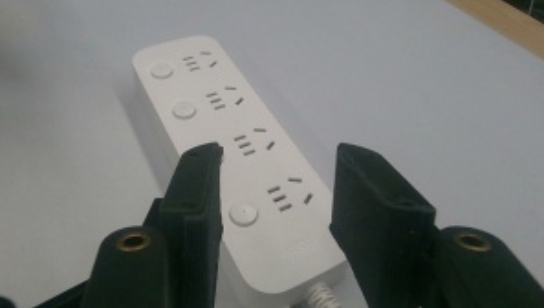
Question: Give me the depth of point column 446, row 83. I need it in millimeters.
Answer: 348 mm

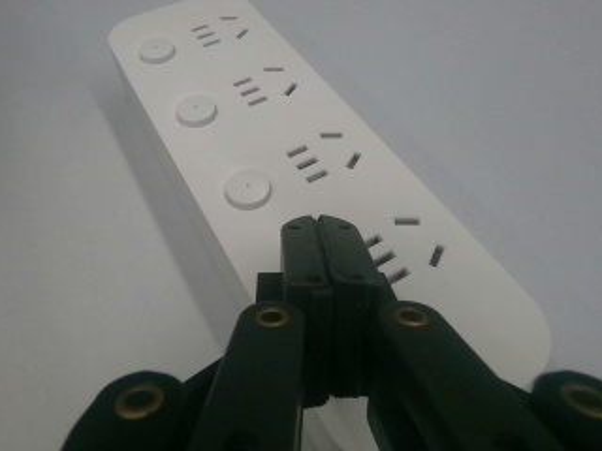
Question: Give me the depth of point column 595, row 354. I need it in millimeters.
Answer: 141 mm

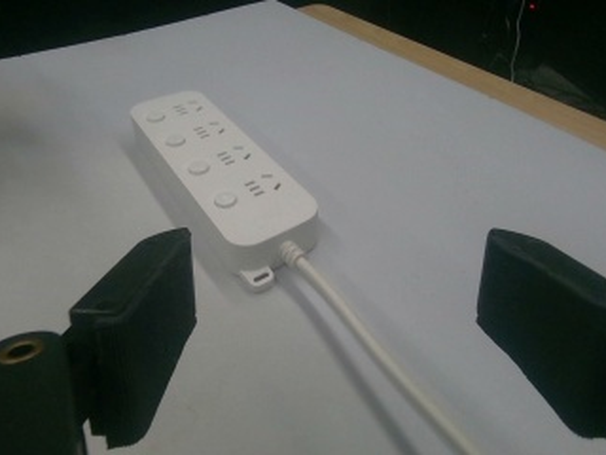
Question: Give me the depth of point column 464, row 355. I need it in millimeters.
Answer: 238 mm

